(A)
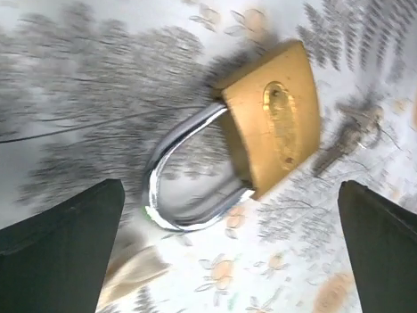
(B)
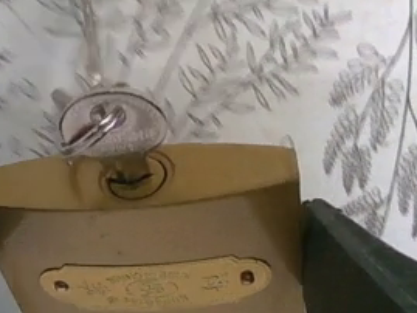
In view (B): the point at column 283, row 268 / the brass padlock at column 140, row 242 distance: 0.030 m
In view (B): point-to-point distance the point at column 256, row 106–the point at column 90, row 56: 0.044 m
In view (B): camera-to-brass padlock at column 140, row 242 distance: 0.130 m
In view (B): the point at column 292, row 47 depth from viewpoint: 0.165 m
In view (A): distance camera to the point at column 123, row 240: 0.172 m
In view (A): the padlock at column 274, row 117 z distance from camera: 0.176 m
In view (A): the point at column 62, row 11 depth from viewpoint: 0.129 m
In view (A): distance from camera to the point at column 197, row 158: 0.180 m
